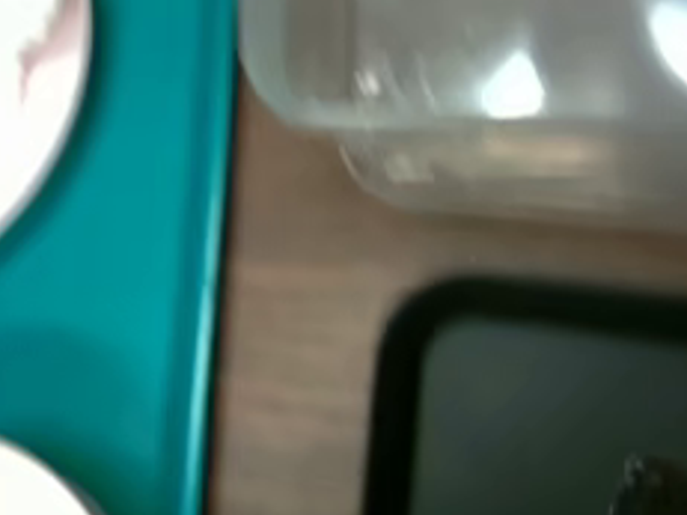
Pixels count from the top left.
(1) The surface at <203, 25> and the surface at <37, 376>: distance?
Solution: They're about 13.1 centimeters apart.
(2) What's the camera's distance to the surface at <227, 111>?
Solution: About 30.7 centimeters from the camera.
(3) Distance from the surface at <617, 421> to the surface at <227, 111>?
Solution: The distance is about 14.3 centimeters.
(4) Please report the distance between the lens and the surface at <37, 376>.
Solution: Roughly 31.5 centimeters from the viewpoint.
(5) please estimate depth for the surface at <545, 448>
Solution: Depth: 29.4 centimeters.
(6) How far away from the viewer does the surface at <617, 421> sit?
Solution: It's 29.2 centimeters away.
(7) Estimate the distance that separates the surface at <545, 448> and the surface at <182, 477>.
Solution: Straight line: 10.4 centimeters.
